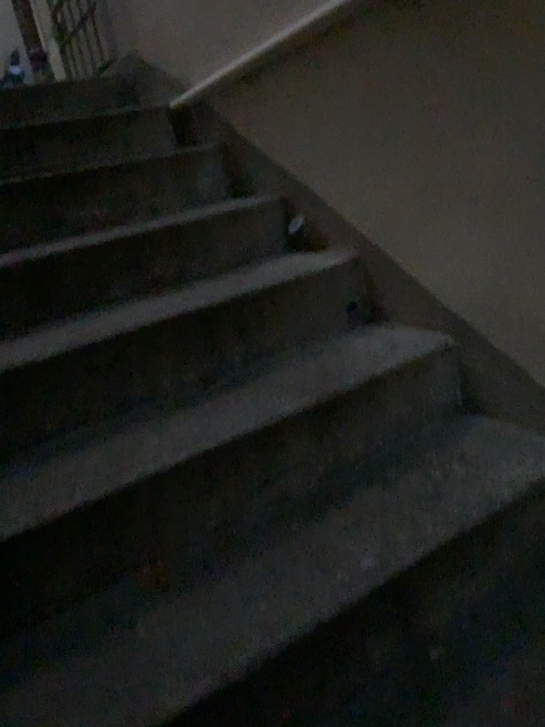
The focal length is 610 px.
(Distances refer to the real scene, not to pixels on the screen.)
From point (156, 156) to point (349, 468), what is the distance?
1295mm

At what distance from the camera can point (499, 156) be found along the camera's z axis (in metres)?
1.16

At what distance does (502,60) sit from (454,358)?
636mm

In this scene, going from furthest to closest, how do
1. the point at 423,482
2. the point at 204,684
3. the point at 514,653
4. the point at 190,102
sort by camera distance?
the point at 190,102
the point at 423,482
the point at 514,653
the point at 204,684

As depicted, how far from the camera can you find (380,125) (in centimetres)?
142

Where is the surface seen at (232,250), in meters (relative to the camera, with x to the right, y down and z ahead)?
(-0.11, -0.31, 1.80)

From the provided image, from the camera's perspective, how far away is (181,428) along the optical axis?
1.18 m

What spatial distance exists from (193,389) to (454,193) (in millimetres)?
715

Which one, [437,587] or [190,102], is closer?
[437,587]

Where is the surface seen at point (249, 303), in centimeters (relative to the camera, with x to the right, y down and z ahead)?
(-5, -13, 150)

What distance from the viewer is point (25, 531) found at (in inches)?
39.4

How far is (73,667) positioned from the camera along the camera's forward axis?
3.03 feet

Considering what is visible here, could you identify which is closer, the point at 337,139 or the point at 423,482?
the point at 423,482

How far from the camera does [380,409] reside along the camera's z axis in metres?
1.35

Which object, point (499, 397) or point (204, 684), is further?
point (499, 397)

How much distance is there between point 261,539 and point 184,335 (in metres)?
0.53

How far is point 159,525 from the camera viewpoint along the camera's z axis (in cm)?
111

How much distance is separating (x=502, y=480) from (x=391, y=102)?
2.77 feet

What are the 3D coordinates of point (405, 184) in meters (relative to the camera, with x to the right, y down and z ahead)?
(0.31, -0.40, 1.41)

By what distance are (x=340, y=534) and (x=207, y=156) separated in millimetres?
1434

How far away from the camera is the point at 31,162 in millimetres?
1941

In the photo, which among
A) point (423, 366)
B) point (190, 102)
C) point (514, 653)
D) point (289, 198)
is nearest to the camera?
point (514, 653)

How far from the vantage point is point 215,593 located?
1.00 m
